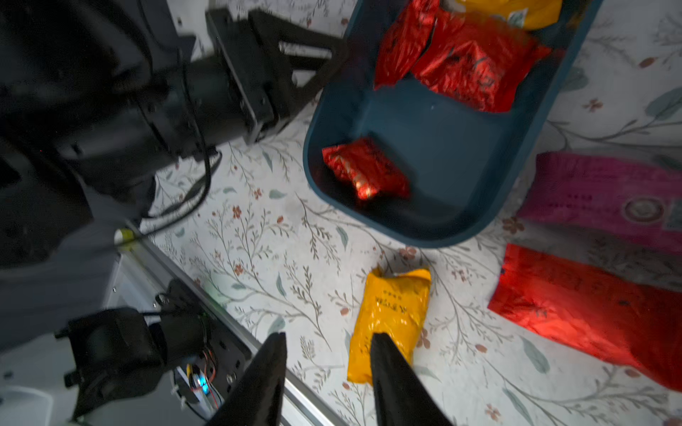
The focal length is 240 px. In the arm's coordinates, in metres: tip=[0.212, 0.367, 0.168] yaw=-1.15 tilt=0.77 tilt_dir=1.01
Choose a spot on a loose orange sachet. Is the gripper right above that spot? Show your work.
Loose orange sachet: pixel (391, 313)
Where the gripper would land: (399, 295)
Gap right in the image ≈ -0.007 m
Gap up in the image ≈ -0.014 m
Image right, in the arm's axes = (cos(yaw), sin(yaw)) = (cos(-1.15), sin(-1.15)) = (0.408, -0.913)
Image up, in the arm's axes = (-sin(yaw), cos(yaw)) = (0.913, 0.408)
Move = gap right * image right + gap up * image up = -0.007 * (0.408, -0.913) + (-0.014) * (0.913, 0.408) = (-0.016, 0.001) m
New position = tip + move = (0.212, 0.367) + (-0.016, 0.001) = (0.196, 0.368) m
Length of the move = sqrt((-0.016)^2 + 0.001^2) = 0.016 m
Lined up (within 0.02 m)? 0.016 < 0.02, so yes
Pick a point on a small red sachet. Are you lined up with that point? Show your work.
Small red sachet: pixel (364, 172)
Where the gripper would land: (399, 295)
Gap right in the image ≈ -0.026 m
Gap up in the image ≈ 0.100 m
Image right, in the arm's axes = (cos(yaw), sin(yaw)) = (cos(-1.15), sin(-1.15)) = (0.408, -0.913)
Image up, in the arm's axes = (-sin(yaw), cos(yaw)) = (0.913, 0.408)
Move = gap right * image right + gap up * image up = -0.026 * (0.408, -0.913) + 0.100 * (0.913, 0.408) = (0.081, 0.065) m
New position = tip + move = (0.212, 0.367) + (0.081, 0.065) = (0.293, 0.432) m
Length of the move = sqrt(0.081^2 + 0.065^2) = 0.104 m
Lined up (within 0.02 m)? 0.104 >= 0.02, so no
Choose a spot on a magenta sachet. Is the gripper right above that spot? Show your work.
Magenta sachet: pixel (604, 198)
Where the gripper would land: (399, 295)
Gap right in the image ≈ 0.128 m
Gap up in the image ≈ 0.066 m
Image right, in the arm's axes = (cos(yaw), sin(yaw)) = (cos(-1.15), sin(-1.15)) = (0.408, -0.913)
Image up, in the arm's axes = (-sin(yaw), cos(yaw)) = (0.913, 0.408)
Move = gap right * image right + gap up * image up = 0.128 * (0.408, -0.913) + 0.066 * (0.913, 0.408) = (0.112, -0.090) m
New position = tip + move = (0.212, 0.367) + (0.112, -0.090) = (0.324, 0.277) m
Length of the move = sqrt(0.112^2 + (-0.090)^2) = 0.144 m
Lined up (within 0.02 m)? 0.144 >= 0.02, so no
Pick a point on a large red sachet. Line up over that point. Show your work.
Large red sachet: pixel (591, 306)
Where the gripper would land: (399, 295)
Gap right in the image ≈ 0.120 m
Gap up in the image ≈ 0.002 m
Image right, in the arm's axes = (cos(yaw), sin(yaw)) = (cos(-1.15), sin(-1.15)) = (0.408, -0.913)
Image up, in the arm's axes = (-sin(yaw), cos(yaw)) = (0.913, 0.408)
Move = gap right * image right + gap up * image up = 0.120 * (0.408, -0.913) + 0.002 * (0.913, 0.408) = (0.051, -0.109) m
New position = tip + move = (0.212, 0.367) + (0.051, -0.109) = (0.263, 0.258) m
Length of the move = sqrt(0.051^2 + (-0.109)^2) = 0.120 m
Lined up before moving (within 0.02 m)? 0.120 >= 0.02, so no
